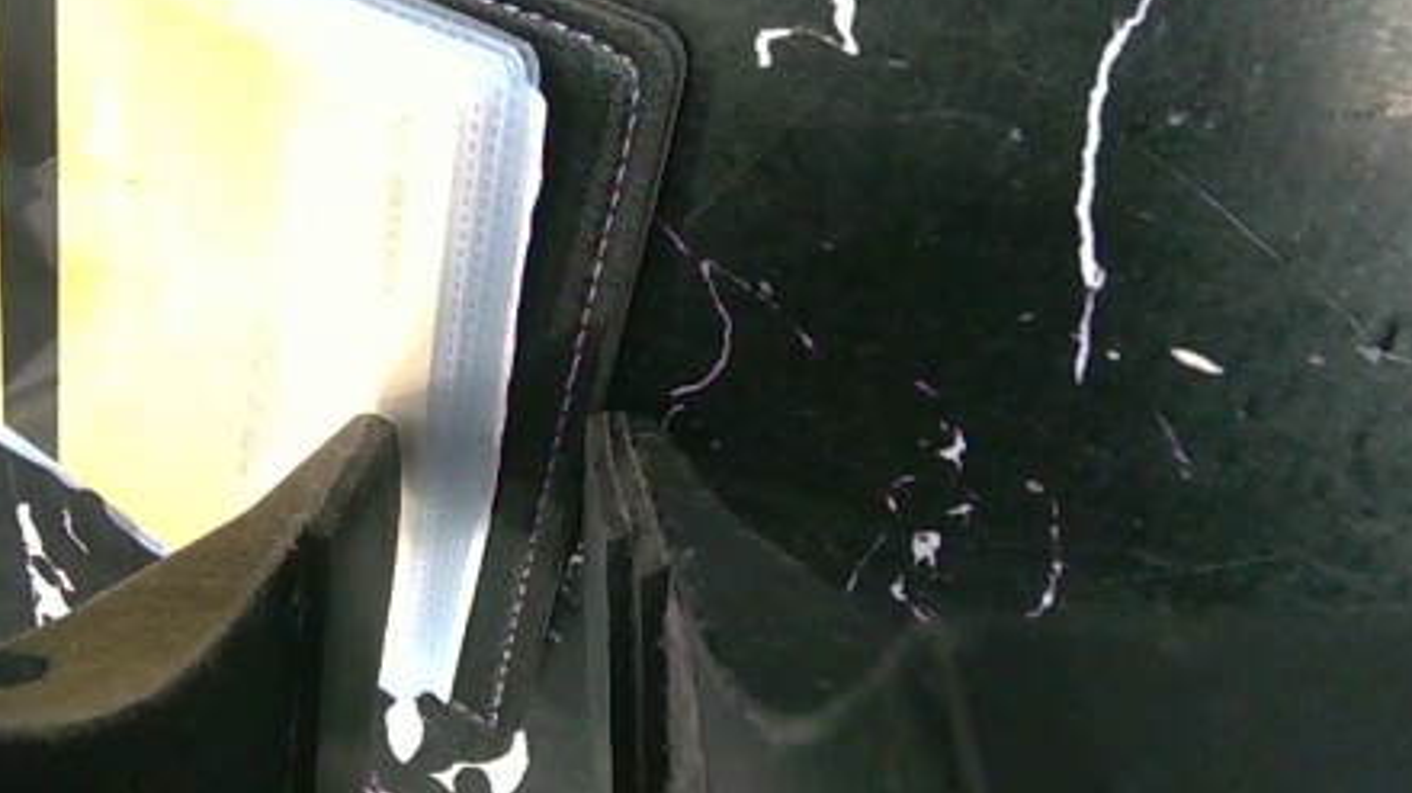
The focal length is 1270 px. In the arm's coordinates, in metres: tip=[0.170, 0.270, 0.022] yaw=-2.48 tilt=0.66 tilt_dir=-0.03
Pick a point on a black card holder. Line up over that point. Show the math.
Black card holder: pixel (608, 56)
Spot straight below the gripper: (488, 436)
Error right in the picture ≈ 0.010 m
Error up in the picture ≈ 0.045 m
Picture right, in the arm's axes = (cos(yaw), sin(yaw)) = (cos(-2.48), sin(-2.48)) = (-0.789, -0.614)
Picture up, in the arm's axes = (-sin(yaw), cos(yaw)) = (0.614, -0.789)
Move = error right × picture right + error up × picture up = 0.010 × (-0.789, -0.614) + 0.045 × (0.614, -0.789) = (0.020, -0.042) m
Goal = tip + move = (0.170, 0.270) + (0.020, -0.042) = (0.190, 0.228) m
Distance to move = √(0.020² + (-0.042)²) = 0.047 m
Lined up before moving (within 0.02 m)? 0.047 ≥ 0.02, so no
